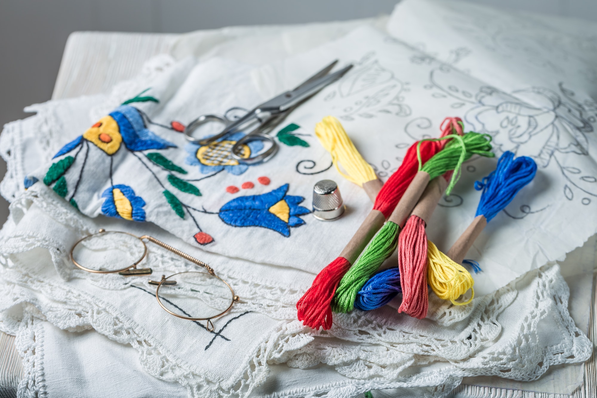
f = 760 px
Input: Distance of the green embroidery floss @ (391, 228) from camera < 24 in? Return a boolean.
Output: true
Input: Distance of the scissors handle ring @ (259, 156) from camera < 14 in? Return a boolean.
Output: false
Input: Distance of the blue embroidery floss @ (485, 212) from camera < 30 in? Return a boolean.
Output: true
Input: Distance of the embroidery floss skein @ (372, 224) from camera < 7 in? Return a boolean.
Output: false
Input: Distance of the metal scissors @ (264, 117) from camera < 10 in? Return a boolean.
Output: false
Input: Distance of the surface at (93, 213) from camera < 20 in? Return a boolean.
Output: true
